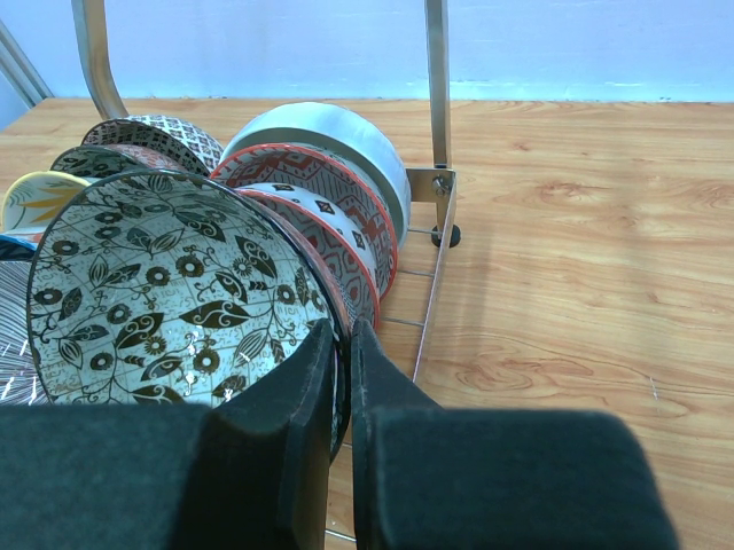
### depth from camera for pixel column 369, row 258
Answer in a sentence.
It's about 218 mm away.

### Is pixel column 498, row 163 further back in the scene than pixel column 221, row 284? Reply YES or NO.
YES

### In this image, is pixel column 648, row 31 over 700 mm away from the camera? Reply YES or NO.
NO

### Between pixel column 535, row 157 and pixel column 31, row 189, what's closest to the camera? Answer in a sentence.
That would be pixel column 31, row 189.

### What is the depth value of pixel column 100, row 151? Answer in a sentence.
I'd estimate 262 mm.

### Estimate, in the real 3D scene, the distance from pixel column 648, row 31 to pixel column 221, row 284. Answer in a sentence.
The distance is about 484 mm.

